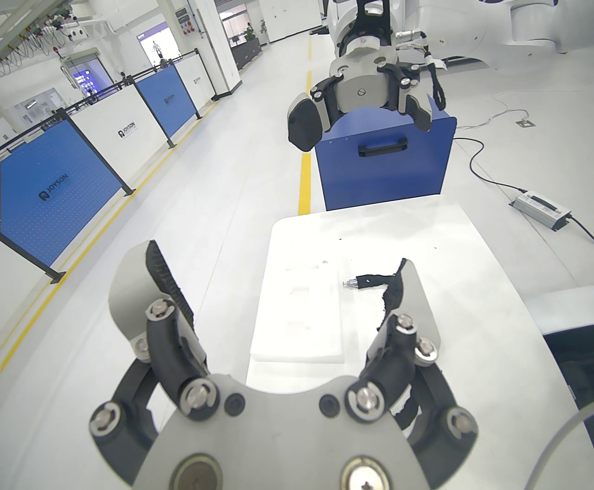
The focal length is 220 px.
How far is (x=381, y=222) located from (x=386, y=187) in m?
0.163

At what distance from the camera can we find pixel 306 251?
65.4 centimetres

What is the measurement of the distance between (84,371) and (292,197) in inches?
76.85

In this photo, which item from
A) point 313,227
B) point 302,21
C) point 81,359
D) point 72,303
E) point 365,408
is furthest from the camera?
point 302,21

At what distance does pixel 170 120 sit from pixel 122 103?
1031 mm

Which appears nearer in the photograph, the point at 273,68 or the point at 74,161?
the point at 74,161

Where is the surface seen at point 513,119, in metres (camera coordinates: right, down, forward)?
(2.155, -1.224, 1.890)

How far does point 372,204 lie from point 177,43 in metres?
6.626

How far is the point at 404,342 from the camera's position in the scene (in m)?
0.077

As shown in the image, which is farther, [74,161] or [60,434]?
[74,161]

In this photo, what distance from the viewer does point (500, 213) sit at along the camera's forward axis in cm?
129.0

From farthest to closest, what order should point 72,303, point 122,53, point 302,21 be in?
point 302,21 → point 122,53 → point 72,303

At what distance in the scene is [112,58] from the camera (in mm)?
5165

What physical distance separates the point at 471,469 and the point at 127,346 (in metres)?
1.714

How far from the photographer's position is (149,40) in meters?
5.136

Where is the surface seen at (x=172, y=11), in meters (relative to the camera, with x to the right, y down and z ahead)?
(-2.385, -5.068, 4.288)

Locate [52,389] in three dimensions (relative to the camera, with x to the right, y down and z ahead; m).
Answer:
(-1.525, 0.924, 1.308)

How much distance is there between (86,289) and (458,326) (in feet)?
8.521

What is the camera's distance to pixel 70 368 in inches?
54.37

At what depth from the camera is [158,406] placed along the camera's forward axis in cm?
109.3

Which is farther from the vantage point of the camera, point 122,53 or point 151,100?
point 122,53

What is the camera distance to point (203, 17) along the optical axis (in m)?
4.425

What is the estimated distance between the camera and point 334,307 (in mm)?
503
